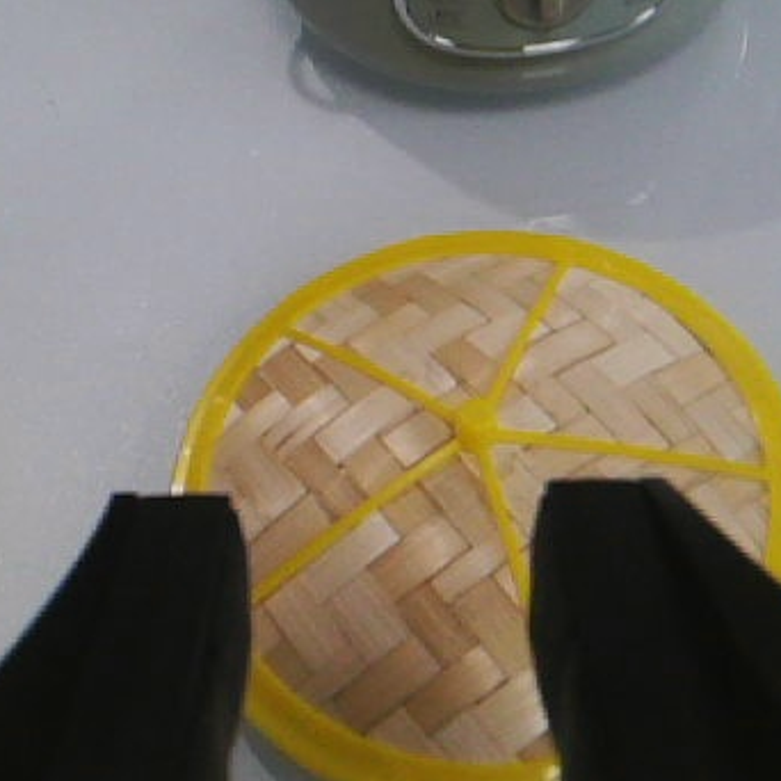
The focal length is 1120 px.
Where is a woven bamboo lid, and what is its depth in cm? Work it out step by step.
Location: (387, 428)
Opposite edges: (250, 718), (697, 300)
Size in pixels = sqrt((697 - 250)^2 + (718 - 300)^2) = 612 px
Physical size ≈ 22.1 cm
Distance from the camera = focal length * physical size / size in pixels = 1120 * 22.1 / 612 = 40.4 cm
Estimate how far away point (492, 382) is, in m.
0.40
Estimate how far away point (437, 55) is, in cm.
50.1
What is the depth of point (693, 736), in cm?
7.9
